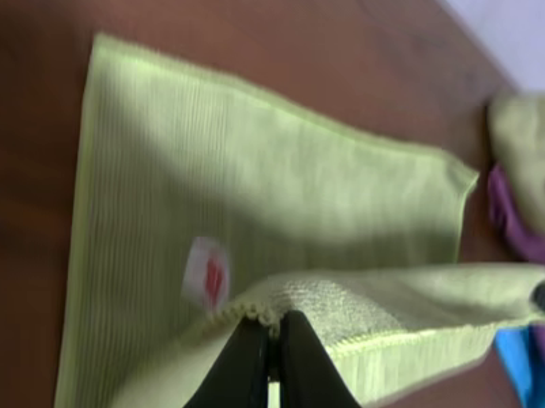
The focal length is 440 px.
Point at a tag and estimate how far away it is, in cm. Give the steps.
Pixel: (205, 276)
Edge pixels: (202, 306), (213, 241)
Size in pixels = √((213 - 202)² + (306 - 241)²) = 66 px
Actual size ≈ 3.0 cm
Depth = focal length × actual size / size in pixels = 440 × 3.0 / 66 = 20.0 cm
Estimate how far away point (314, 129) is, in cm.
28.4
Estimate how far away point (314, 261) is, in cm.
26.0
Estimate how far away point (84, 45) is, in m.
0.182
